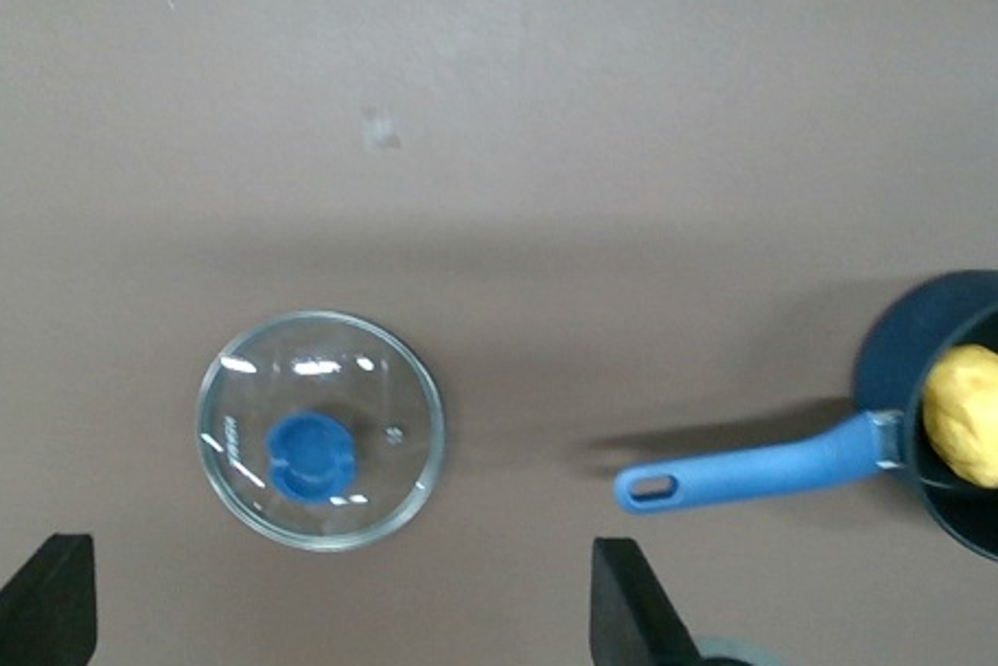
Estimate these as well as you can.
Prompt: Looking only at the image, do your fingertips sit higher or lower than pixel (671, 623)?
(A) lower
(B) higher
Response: B

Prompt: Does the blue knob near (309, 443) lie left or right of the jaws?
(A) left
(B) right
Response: A

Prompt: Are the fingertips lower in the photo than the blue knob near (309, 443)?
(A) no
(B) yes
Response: B

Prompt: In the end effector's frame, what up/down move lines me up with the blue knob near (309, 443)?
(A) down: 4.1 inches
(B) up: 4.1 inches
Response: A

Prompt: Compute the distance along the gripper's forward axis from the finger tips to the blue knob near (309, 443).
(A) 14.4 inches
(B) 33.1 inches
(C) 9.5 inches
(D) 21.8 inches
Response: A

